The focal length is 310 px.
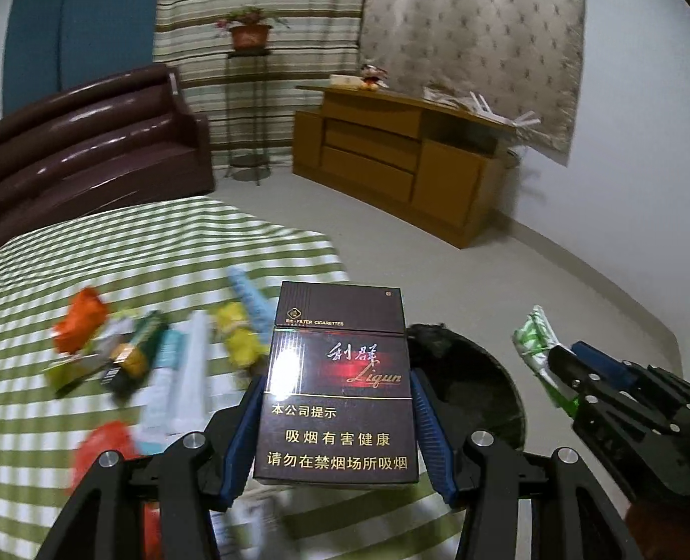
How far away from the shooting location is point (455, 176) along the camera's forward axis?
1343 millimetres

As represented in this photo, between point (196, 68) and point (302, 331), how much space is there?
98.89 inches

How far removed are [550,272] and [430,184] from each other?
86.4 cm

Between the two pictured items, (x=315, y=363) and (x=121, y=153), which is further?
(x=121, y=153)

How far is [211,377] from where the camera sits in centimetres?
18.1

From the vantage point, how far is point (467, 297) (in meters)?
1.220

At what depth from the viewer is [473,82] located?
4.702 feet

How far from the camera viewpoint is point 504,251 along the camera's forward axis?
1579 millimetres

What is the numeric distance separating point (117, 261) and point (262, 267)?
18.7cm

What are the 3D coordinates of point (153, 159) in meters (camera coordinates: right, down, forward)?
(-1.123, -0.742, 1.473)

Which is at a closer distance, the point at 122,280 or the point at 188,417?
the point at 188,417

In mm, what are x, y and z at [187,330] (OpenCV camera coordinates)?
(-114, 35, 200)

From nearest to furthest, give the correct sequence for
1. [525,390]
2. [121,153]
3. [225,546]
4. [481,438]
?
[481,438], [225,546], [525,390], [121,153]

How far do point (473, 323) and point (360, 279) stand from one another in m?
0.488

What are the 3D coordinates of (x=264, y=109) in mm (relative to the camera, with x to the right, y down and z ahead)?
(-568, -1245, 1931)

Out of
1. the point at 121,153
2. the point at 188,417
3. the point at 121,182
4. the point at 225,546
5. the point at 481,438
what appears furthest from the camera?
the point at 121,153

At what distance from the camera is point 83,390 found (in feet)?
0.495

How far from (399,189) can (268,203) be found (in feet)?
2.490

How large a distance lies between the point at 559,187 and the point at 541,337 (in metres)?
1.751

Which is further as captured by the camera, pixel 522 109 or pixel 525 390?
pixel 522 109

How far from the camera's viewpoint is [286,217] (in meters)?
1.609

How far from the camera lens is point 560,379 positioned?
151 millimetres

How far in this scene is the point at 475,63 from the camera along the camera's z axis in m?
1.368
